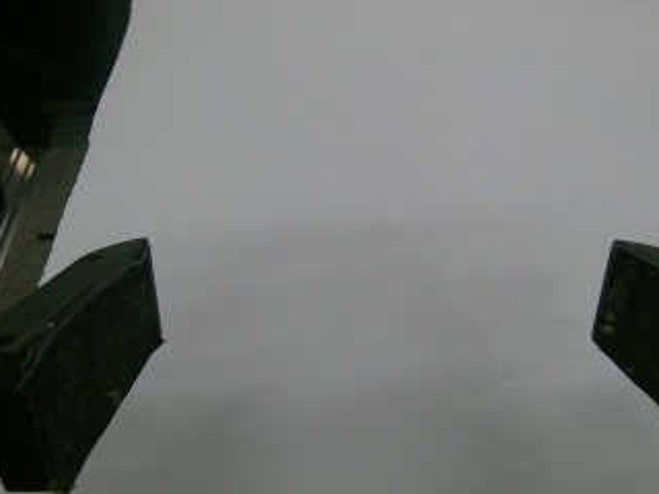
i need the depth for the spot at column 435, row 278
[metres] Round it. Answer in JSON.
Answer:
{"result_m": 0.16}
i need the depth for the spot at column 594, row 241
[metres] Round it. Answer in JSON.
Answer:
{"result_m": 0.16}
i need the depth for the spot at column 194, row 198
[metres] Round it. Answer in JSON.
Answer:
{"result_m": 0.19}
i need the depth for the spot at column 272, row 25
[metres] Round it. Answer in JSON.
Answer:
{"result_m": 0.27}
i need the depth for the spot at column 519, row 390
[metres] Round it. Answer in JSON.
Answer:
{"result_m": 0.13}
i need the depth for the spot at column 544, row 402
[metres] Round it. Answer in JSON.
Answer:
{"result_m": 0.13}
